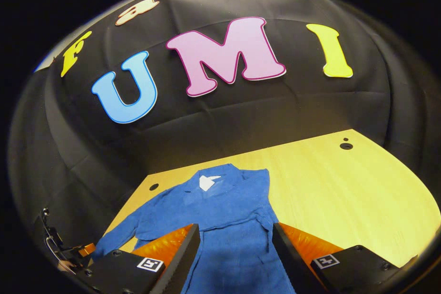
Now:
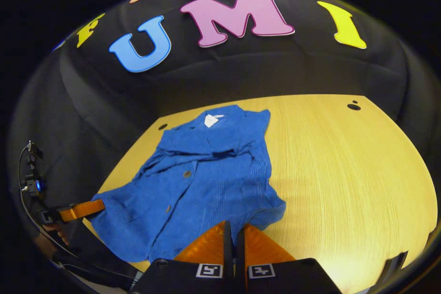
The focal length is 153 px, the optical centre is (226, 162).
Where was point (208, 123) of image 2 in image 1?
[204, 187]
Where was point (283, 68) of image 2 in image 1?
[274, 118]
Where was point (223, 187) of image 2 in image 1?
[239, 261]
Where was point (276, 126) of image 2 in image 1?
[276, 185]
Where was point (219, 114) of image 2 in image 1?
[213, 175]
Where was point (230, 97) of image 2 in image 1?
[222, 153]
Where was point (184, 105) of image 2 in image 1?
[174, 162]
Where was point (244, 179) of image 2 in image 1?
[259, 251]
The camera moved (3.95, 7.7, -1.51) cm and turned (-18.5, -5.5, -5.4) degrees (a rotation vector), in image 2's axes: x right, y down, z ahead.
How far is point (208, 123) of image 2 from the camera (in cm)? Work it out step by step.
In image 1: (204, 187)
Lens distortion: too large to triangulate
Depth by eye ≈ 55.7 cm
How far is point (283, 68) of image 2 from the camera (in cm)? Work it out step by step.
In image 1: (274, 118)
Lens distortion: too large to triangulate
Depth by eye ≈ 45.7 cm
